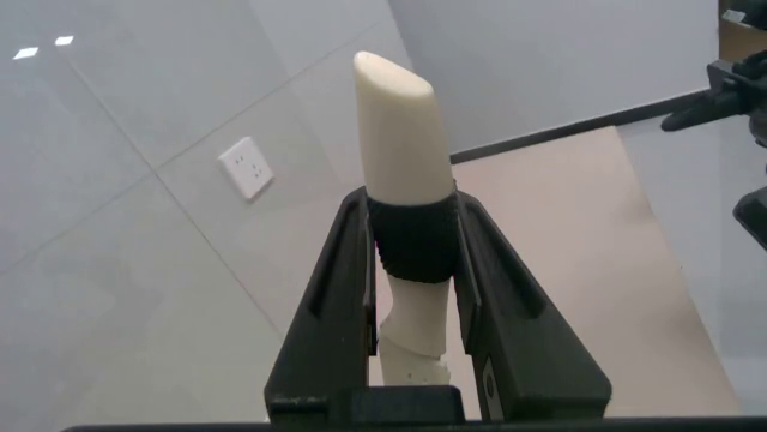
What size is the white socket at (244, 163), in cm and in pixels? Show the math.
Physical size: about 8.9 cm
Edges: (232, 146), (263, 190)
Size in pixels = sqrt((263 - 232)^2 + (190 - 146)^2) = 54 px
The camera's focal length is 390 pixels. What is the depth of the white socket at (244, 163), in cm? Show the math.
Depth = focal length * physical size / size in pixels = 390 * 8.9 / 54 = 64.3 cm
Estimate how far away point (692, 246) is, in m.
1.57
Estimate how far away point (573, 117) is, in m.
2.24
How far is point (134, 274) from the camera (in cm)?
47.0
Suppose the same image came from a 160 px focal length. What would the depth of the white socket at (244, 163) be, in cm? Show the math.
Depth = focal length * physical size / size in pixels = 160 * 8.9 / 54 = 26.4 cm
